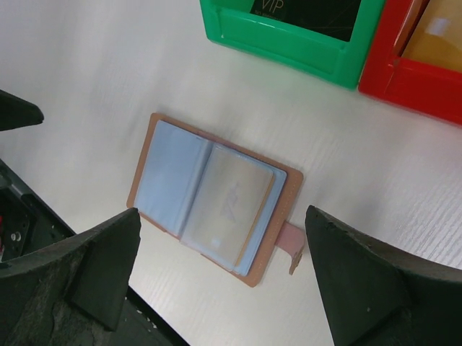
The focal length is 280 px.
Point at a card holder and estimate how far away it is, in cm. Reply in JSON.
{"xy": [190, 173], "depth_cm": 25.8}
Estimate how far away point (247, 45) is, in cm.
20.5
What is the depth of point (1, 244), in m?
0.415
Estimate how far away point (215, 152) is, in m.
0.249
